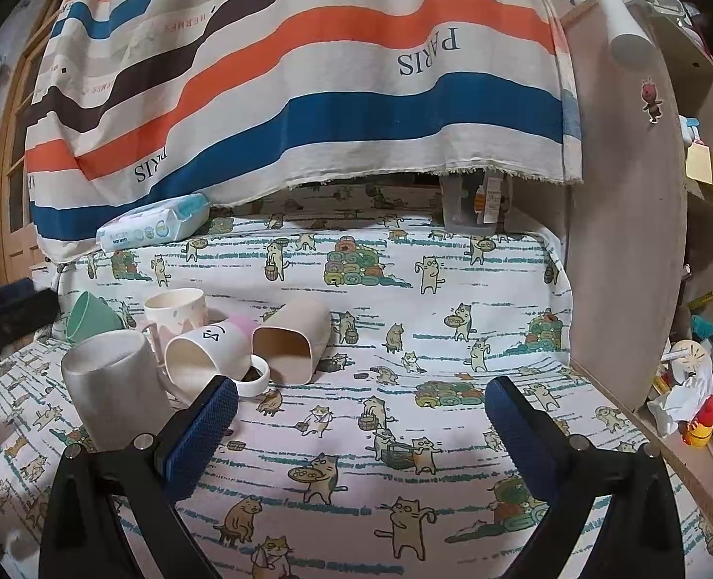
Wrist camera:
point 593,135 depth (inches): 10
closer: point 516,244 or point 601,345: point 601,345
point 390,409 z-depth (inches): 11
